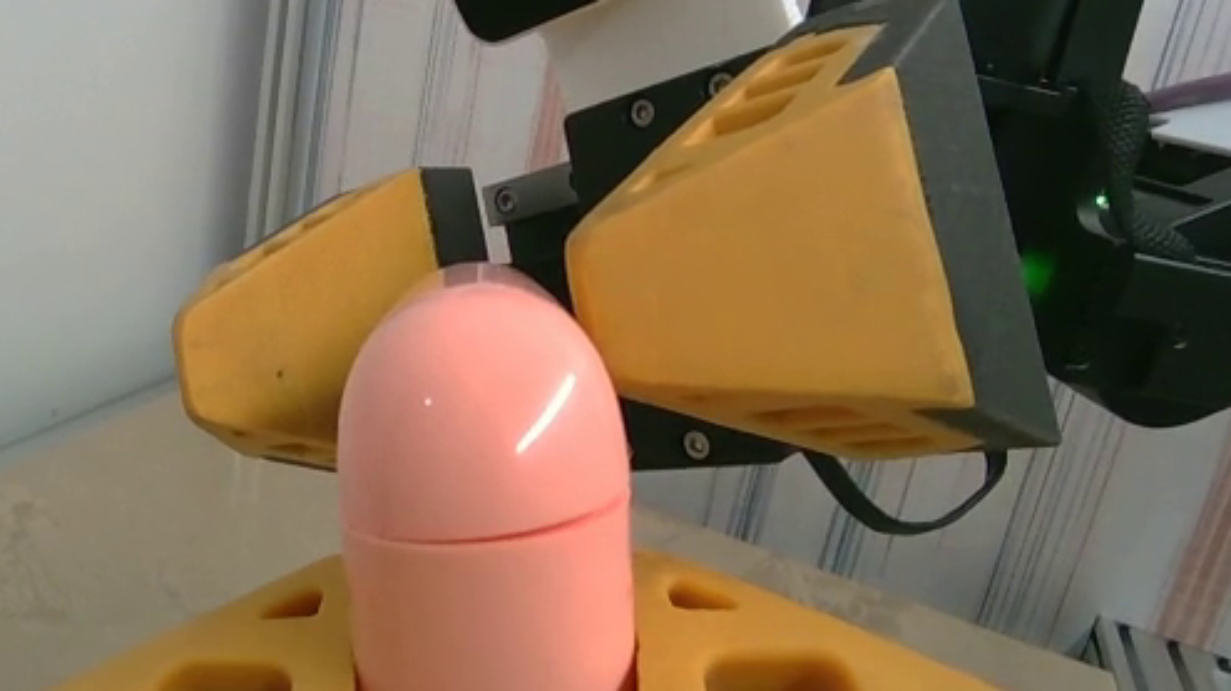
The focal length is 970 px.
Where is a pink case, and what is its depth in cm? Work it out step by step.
Position in the image: (483, 458)
Opposite edges: (347, 564), (628, 553)
Apparent size = sqrt((628 - 347)^2 + (564 - 553)^2) = 281 px
Actual size: about 1.9 cm
Depth = focal length * actual size / apparent size = 970 * 1.9 / 281 = 6.6 cm
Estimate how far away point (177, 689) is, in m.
0.068
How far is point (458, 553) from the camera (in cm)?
6.1
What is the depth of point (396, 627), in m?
0.063
